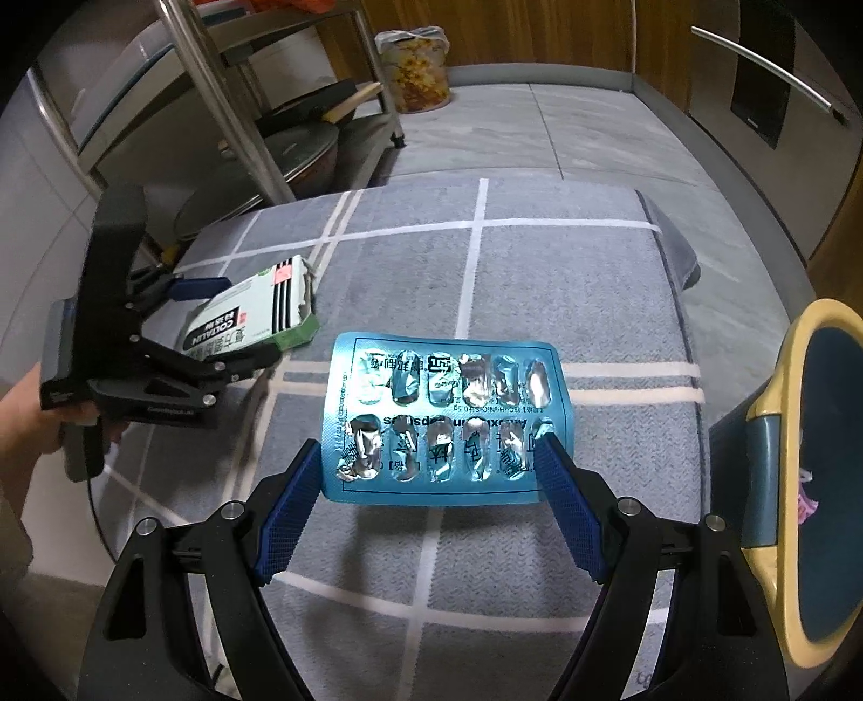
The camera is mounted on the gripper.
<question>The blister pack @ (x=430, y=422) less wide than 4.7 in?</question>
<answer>yes</answer>
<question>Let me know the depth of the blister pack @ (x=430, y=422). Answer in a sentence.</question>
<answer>The depth of the blister pack @ (x=430, y=422) is 11.7 cm.</answer>
